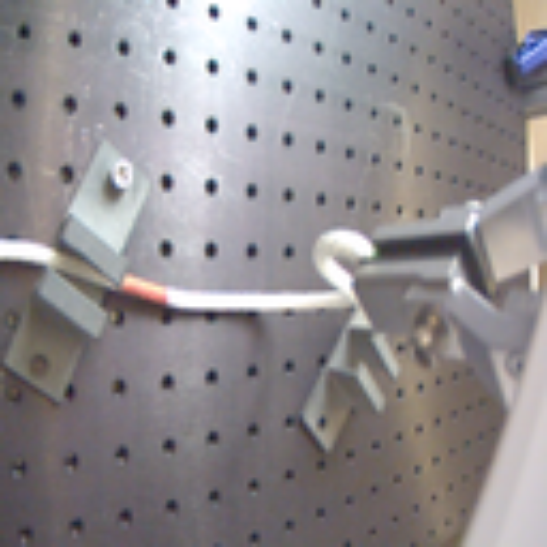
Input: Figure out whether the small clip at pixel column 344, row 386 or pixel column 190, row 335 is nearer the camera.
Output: pixel column 190, row 335
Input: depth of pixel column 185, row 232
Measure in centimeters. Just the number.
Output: 21.9
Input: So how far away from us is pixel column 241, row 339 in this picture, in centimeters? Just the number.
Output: 23.7
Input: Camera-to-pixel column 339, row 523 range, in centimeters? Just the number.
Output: 27.9
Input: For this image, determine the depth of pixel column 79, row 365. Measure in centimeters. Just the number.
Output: 18.8
